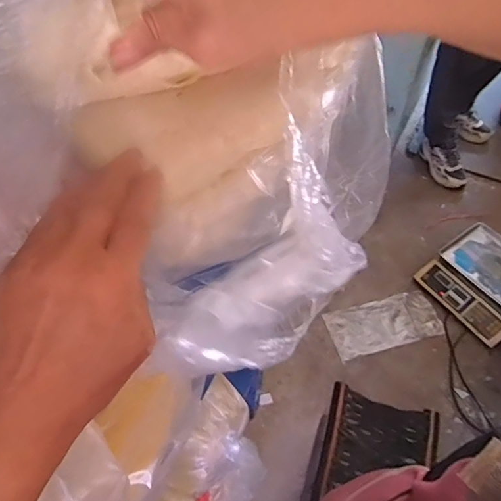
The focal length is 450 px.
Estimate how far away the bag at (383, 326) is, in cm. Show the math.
Edges: (331, 339), (435, 310)
Real size ≈ 37.3 cm
Size in the image = √((435 - 331)² + (339 - 310)²) = 108 px
Depth = focal length × real size / size in the image = 450 × 37.3 / 108 = 155.4 cm
